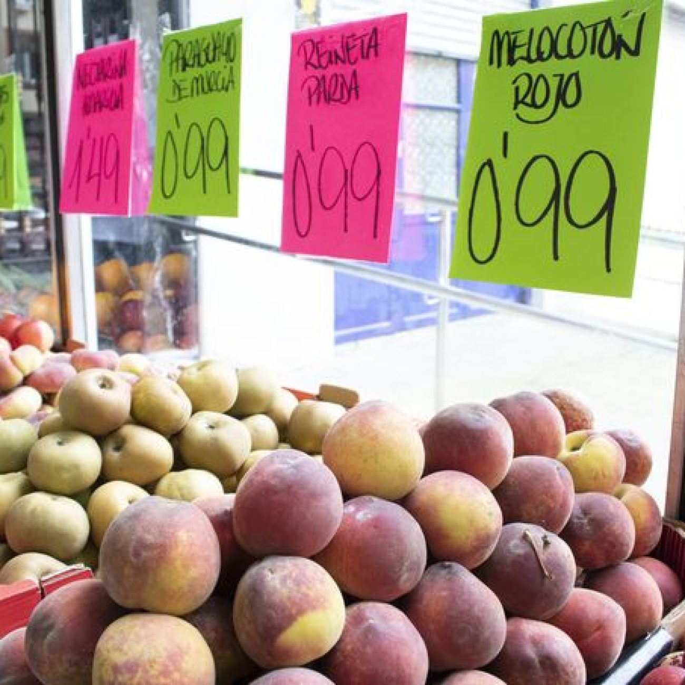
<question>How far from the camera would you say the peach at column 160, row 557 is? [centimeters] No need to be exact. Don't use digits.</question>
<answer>seventy-nine centimetres</answer>
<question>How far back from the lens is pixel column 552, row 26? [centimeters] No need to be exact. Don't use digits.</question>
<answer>one hundred one centimetres</answer>
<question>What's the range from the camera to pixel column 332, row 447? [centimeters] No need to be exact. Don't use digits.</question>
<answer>ninety-two centimetres</answer>
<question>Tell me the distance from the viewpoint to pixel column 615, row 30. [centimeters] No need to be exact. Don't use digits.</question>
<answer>ninety-eight centimetres</answer>
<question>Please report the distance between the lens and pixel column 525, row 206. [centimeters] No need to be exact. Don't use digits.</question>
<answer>one hundred two centimetres</answer>
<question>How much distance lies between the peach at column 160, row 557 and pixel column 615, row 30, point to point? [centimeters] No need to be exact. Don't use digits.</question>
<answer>fifty-three centimetres</answer>
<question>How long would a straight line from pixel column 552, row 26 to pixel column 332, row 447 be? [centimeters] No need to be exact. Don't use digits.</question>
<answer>thirty-eight centimetres</answer>
